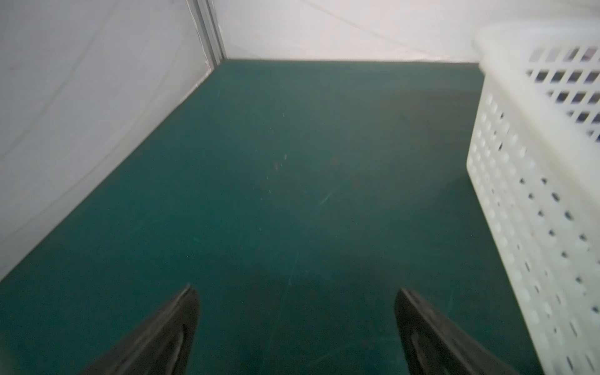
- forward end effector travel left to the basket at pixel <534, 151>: 1.2 inches.
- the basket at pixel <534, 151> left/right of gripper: Right.
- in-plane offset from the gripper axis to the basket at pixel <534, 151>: Right by 4.4 inches, up by 2.2 inches.
